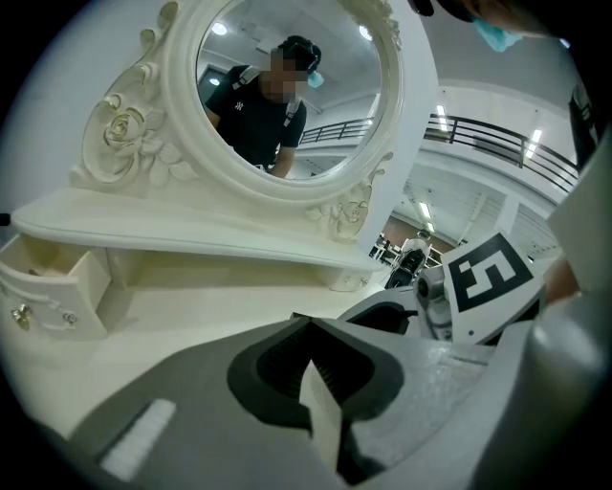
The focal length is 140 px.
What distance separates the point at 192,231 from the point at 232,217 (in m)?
0.103

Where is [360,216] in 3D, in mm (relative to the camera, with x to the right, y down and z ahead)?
(159, -87, 412)

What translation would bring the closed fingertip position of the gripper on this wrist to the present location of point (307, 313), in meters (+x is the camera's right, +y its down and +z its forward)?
(-0.008, 0.066, 0.133)

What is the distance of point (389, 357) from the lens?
4.7 centimetres

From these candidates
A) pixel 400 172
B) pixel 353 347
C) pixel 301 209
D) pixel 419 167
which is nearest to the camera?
pixel 353 347

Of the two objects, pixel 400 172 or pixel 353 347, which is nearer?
pixel 353 347

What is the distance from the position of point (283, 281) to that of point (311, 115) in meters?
6.507

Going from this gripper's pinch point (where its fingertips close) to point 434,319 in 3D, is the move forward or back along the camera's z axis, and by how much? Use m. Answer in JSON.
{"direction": "back", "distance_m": 0.027}

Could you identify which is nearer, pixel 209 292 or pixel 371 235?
pixel 209 292

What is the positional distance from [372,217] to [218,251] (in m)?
0.523

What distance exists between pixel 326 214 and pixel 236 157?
23.8 cm

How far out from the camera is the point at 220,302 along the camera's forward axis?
0.596 ft

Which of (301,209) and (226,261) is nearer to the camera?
(226,261)

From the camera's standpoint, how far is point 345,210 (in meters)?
0.377

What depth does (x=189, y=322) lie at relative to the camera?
13.2cm

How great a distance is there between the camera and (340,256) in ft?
0.996

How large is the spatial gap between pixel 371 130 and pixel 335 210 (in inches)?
10.40

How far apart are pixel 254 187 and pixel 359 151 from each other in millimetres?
301

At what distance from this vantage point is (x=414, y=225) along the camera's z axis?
13.103 feet

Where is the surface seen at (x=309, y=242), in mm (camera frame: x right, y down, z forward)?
(4, -7, 306)

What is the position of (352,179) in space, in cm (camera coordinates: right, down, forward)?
(11.1, -16.5, 33.1)

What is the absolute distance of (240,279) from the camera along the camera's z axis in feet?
0.791

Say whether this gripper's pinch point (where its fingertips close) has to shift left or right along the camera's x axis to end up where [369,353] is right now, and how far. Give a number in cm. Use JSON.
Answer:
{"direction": "right", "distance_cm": 2.0}

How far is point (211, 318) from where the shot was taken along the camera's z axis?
0.154 meters

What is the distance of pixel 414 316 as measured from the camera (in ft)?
0.356

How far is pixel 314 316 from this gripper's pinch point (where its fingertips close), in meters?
0.151

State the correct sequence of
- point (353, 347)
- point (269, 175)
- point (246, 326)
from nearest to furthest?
point (353, 347) < point (246, 326) < point (269, 175)
